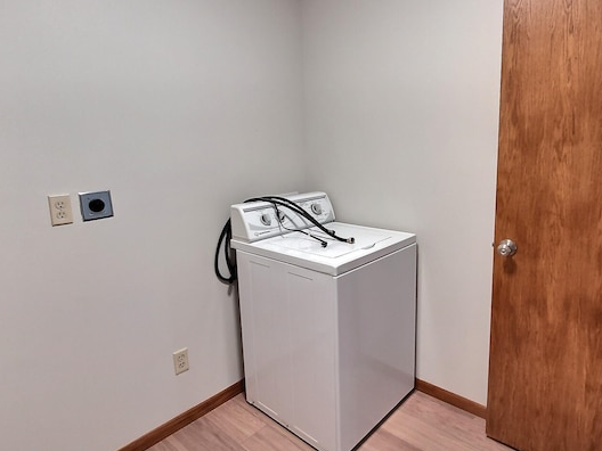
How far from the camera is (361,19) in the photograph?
189cm

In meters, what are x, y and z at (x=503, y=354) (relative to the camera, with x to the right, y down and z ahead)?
(0.84, 0.53, 1.54)

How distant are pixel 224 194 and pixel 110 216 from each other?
0.53 metres

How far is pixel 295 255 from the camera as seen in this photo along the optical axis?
1573 mm

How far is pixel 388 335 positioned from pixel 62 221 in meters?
1.41

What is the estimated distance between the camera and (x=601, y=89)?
3.79 ft

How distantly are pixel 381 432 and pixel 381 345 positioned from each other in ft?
1.33

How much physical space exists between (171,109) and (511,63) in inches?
54.8

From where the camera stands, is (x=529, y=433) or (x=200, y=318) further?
(x=200, y=318)

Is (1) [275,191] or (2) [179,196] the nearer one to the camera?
(2) [179,196]

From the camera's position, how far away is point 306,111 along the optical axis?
226cm

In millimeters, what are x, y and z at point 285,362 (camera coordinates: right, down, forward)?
(-66, 618, 1752)

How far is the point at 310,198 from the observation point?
2.10 meters

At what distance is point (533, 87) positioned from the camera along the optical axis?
4.22 ft

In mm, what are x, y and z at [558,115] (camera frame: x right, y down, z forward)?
(894, -383, 1249)

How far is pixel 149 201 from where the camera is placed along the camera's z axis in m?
1.67

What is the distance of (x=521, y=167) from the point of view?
1365 millimetres

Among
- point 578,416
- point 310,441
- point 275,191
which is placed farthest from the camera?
point 275,191

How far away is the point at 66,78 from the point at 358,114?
129 cm

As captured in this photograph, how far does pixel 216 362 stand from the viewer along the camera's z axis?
2003 mm

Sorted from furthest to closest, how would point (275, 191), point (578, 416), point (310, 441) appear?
1. point (275, 191)
2. point (310, 441)
3. point (578, 416)

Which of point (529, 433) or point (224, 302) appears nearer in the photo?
point (529, 433)

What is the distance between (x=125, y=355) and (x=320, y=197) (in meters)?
1.20
